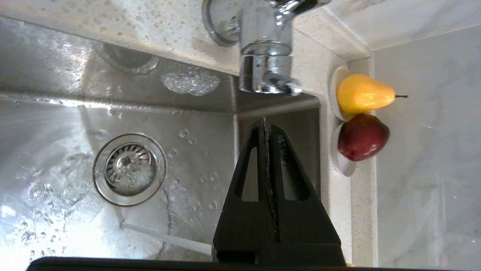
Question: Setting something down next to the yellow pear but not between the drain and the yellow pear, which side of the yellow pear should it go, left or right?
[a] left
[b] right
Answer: b

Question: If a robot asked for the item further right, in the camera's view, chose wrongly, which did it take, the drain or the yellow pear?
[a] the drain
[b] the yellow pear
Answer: a

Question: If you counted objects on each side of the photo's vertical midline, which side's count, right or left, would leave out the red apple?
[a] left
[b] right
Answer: a

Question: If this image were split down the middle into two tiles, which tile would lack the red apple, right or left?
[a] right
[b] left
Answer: b

